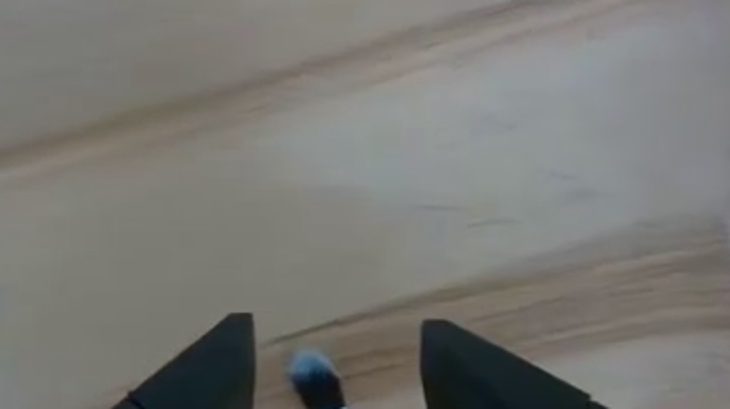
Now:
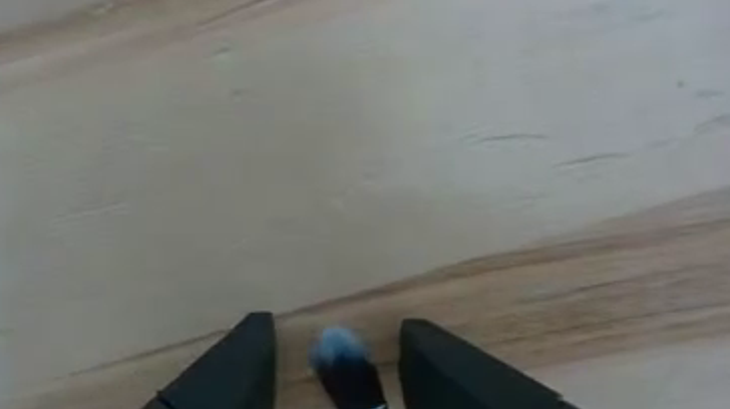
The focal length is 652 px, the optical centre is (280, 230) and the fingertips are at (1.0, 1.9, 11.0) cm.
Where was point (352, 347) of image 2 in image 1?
[322, 363]
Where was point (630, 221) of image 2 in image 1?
[515, 268]
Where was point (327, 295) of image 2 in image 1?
[299, 326]
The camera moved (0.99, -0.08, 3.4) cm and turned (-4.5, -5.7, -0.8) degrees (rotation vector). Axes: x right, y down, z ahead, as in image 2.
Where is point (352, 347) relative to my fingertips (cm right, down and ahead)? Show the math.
Match in image 1: (322, 363)
Lens distortion: small
Without the rotation = (322, 363) rotated by (4.5, 5.7, 0.8) degrees = (385, 313)
Disparity in y = 313 - 347 = -34 px
Pixels from centre = 313 - 230 = 83 px
Depth = (focal length * move down - pixels from centre * move ahead) / disparity = (652 * (-0.08) - 83 * 3.4) / (-34) = (-52.16 - 282.2) / (-34) = -334.36 / (-34) = 9.8 cm
Right of the camera = (x - centre x) * depth / focal length = (352 - 280) * 9.8 / 652 = 1.1 cm
Down from the camera = (y - centre y) * depth / focal length = (347 - 230) * 9.8 / 652 = 1.8 cm
Offset = (right, down, depth) - fingertips = (1.1, 1.8, 9.8) - (1.0, 1.9, 11.0) = (0.1, -0.1, -1.2) cm
Would closing now pinch that exact spot? yes
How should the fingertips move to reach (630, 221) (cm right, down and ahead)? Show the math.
Match in image 1: (515, 268)
Lens distortion: small
Without the rotation = (515, 268) rotated by (4.5, 5.7, 0.8) degrees = (591, 221)
Disparity in x = 591 - 630 = -39 px
Pixels from centre = 591 - 280 = 311 px
Depth = (focal length * move right - pixels from centre * move ahead) / disparity = (652 * 0.99 - 311 * 3.4) / (-39) = (645.48 - 1057.4) / (-39) = -411.92 / (-39) = 10.6 cm
Right of the camera = (x - centre x) * depth / focal length = (630 - 280) * 10.6 / 652 = 5.7 cm
Down from the camera = (y - centre y) * depth / focal length = (221 - 230) * 10.6 / 652 = -0.1 cm
Offset = (right, down, depth) - fingertips = (5.7, -0.1, 10.6) - (1.0, 1.9, 11.0) = (4.7, -2.0, -0.4) cm
Would closing now pinch that exact spot? no
